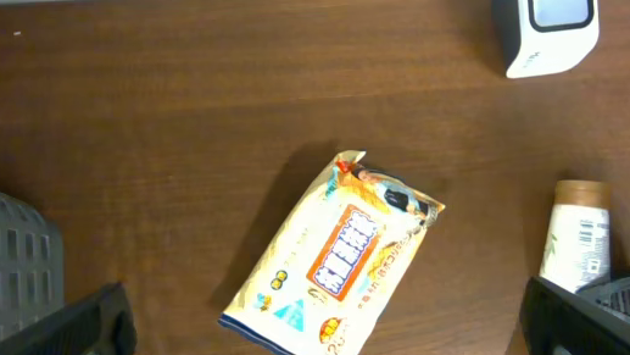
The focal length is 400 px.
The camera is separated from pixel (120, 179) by 43.0 cm.
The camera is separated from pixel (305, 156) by 43.4 cm.
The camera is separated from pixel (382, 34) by 46.3 cm.
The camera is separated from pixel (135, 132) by 44.0 cm.
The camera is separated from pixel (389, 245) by 36.8 cm.
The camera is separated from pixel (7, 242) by 32.5 cm.
